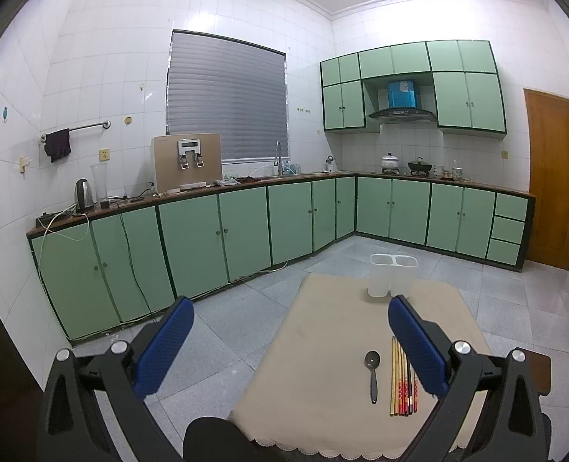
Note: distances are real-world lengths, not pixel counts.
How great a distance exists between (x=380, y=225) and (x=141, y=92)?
2769mm

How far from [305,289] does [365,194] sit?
7.163 feet

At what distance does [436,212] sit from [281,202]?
1602 millimetres

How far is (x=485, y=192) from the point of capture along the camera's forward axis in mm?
1628

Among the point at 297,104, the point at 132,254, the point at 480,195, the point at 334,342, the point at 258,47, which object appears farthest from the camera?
the point at 297,104

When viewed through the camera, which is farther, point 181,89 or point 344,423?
point 181,89

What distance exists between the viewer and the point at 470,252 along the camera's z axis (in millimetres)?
1863

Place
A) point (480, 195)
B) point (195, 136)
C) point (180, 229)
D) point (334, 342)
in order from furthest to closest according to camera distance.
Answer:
point (480, 195) → point (195, 136) → point (180, 229) → point (334, 342)

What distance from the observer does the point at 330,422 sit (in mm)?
296

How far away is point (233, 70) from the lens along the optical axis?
1.894 metres

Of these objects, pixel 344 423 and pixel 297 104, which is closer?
pixel 344 423

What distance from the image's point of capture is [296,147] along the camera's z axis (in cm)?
267.7

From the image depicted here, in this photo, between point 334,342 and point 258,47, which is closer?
point 334,342

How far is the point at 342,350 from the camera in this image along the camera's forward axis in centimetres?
47.3

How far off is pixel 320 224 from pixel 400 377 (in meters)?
1.963

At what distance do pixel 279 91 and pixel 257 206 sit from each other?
153.2 cm

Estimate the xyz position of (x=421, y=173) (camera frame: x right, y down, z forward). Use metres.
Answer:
(1.560, -0.659, 2.312)

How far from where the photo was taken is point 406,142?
257.1 centimetres

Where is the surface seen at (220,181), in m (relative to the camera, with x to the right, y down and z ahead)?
(-0.467, -0.361, 1.642)

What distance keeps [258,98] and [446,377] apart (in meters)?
2.577

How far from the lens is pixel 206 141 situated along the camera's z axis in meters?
1.582

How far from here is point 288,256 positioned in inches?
80.91

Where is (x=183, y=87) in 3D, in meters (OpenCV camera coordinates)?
(-0.875, -1.228, 1.610)
